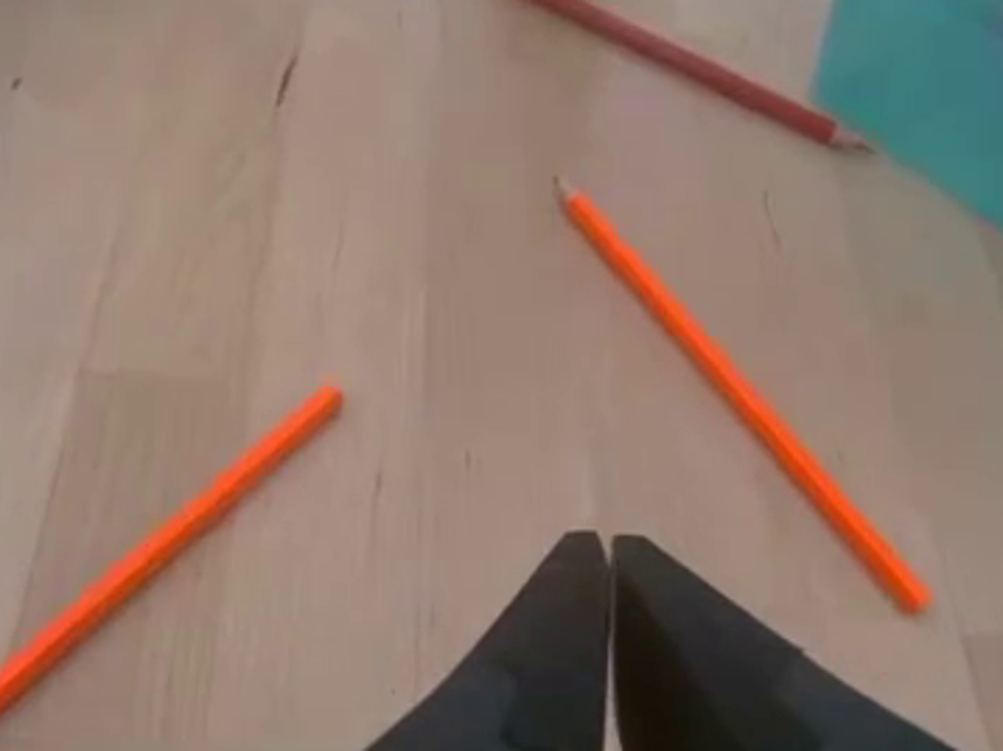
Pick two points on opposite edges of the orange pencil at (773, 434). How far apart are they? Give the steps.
Actual span ≈ 17.1 cm
Endpoints: (559, 184), (923, 609)
Span in pixels = √((923 − 559)² + (609 − 184)²) = 560 px
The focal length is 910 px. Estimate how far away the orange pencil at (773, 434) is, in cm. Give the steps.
Distance = focal length × actual span / span in pixels = 910 × 17.1 / 560 = 27.8 cm
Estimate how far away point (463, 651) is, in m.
0.221
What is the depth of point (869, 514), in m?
0.251
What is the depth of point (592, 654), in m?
0.076
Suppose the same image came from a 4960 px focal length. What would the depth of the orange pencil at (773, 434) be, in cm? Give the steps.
Distance = focal length × actual span / span in pixels = 4960 × 17.1 / 560 = 151.5 cm
